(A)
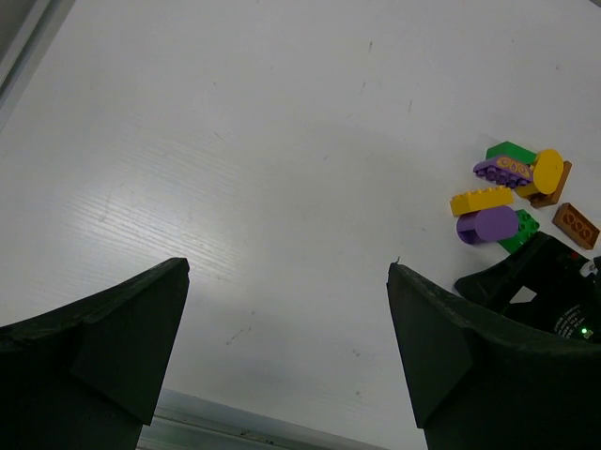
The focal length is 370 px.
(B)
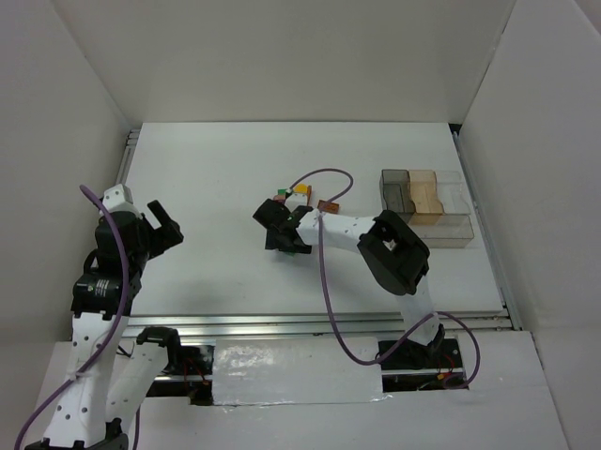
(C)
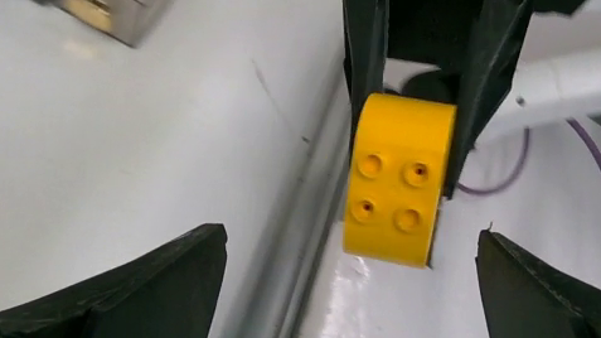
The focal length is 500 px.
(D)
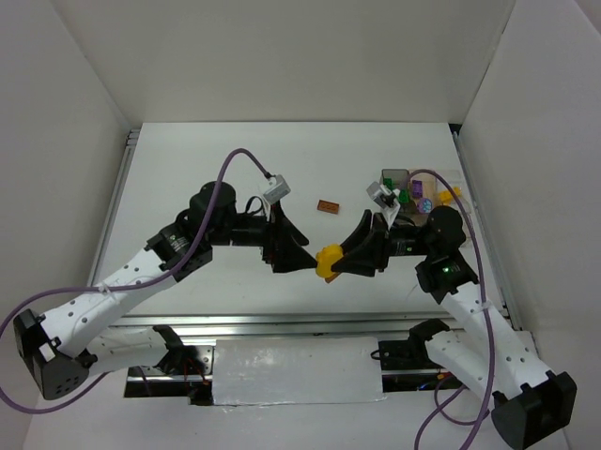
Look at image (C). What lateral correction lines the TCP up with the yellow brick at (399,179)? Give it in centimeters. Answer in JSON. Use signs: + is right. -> {"right_cm": 1.7}
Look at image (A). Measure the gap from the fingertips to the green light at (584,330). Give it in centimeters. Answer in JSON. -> {"answer_cm": 27.3}
